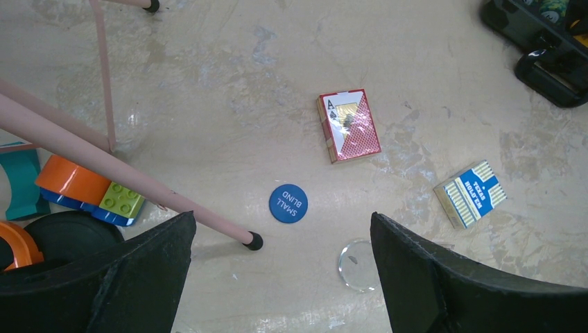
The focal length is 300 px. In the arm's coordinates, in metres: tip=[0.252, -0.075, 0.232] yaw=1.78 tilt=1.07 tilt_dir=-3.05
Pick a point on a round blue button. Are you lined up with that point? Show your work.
Round blue button: pixel (288, 200)
Spot straight below the gripper: (250, 227)
Offset right in the picture: about 0.046 m
Offset up in the picture: about 0.033 m
Picture right, in the arm's axes = (cos(yaw), sin(yaw)) = (cos(1.78), sin(1.78)) = (-0.208, 0.978)
Picture up, in the arm's axes = (-sin(yaw), cos(yaw)) = (-0.978, -0.208)
Move = offset right * picture right + offset up * picture up = 0.046 * (-0.208, 0.978) + 0.033 * (-0.978, -0.208) = (-0.042, 0.038) m
New position = tip + move = (0.252, -0.075) + (-0.042, 0.038) = (0.210, -0.037) m
Distance to move = sqrt((-0.042)^2 + 0.038^2) = 0.057 m
Lined up (within 0.02 m)? 0.057 >= 0.02, so no
